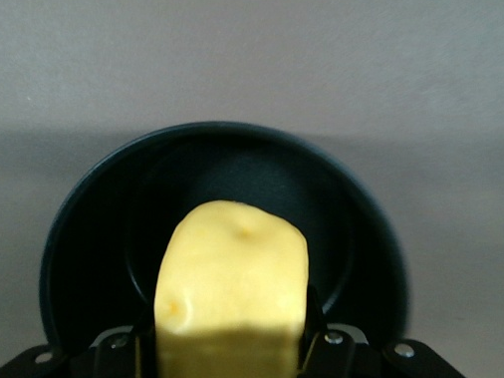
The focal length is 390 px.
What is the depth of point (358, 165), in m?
0.25
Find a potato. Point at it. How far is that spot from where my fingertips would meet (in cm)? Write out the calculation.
Where the fingertips would meet: pixel (235, 304), depth: about 16.4 cm
Potato: pixel (232, 302), depth: about 11.9 cm
Forward = object depth - fingertip depth = 11.9 - 16.4 = -4.5 cm
Right of the fingertips: about 0.2 cm
Down from the fingertips: about -1.7 cm
Straight-line distance = sqrt(forward^2 + right^2 + down^2) = sqrt((-4.5)^2 + 0.2^2 + (-1.7)^2) = 4.8 cm
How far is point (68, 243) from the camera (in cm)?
19.6
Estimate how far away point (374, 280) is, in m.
0.22
